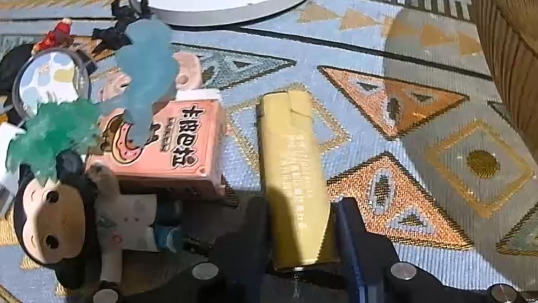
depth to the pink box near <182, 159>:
4.7 in
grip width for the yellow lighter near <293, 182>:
0.9 in
